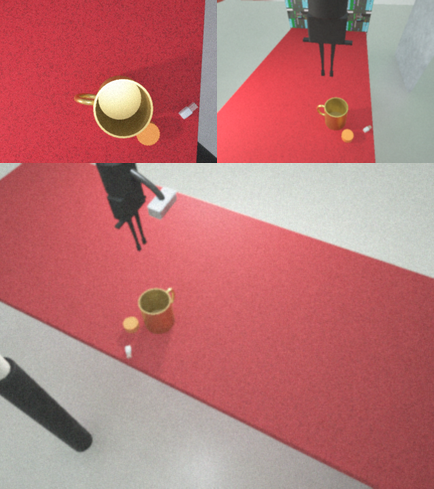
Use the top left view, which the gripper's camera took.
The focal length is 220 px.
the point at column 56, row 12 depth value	16.4 in
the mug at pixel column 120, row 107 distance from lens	16.8 in
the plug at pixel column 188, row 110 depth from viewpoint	16.4 in
